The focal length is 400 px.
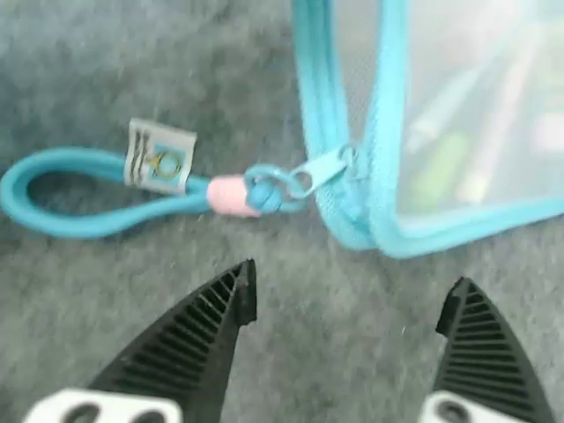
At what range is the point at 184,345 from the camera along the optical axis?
92 mm

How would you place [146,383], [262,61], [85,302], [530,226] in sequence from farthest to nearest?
[530,226], [262,61], [85,302], [146,383]

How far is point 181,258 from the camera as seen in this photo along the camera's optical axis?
192mm

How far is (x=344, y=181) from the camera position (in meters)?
0.181

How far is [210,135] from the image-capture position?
0.201 metres

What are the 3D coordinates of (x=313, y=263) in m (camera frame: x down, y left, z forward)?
(0.027, -0.012, 0.208)

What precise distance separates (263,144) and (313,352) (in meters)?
0.111

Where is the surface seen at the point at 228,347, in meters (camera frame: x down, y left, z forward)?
(0.036, 0.016, 0.106)

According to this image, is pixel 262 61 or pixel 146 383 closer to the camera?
pixel 146 383

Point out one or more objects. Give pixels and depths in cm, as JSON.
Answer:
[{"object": "pink bead", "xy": [231, 196], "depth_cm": 18.9}, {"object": "zipper slider", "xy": [339, 162], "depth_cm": 17.9}, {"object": "small square tag", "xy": [160, 158], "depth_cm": 19.3}]

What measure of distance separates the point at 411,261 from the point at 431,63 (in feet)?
0.382

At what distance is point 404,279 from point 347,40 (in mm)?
136

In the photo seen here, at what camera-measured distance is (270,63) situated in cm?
21.3

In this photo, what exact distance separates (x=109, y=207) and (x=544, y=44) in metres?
0.286

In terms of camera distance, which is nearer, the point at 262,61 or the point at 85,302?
the point at 85,302

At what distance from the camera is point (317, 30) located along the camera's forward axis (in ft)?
0.600

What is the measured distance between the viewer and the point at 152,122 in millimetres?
195

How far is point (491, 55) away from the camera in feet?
0.813
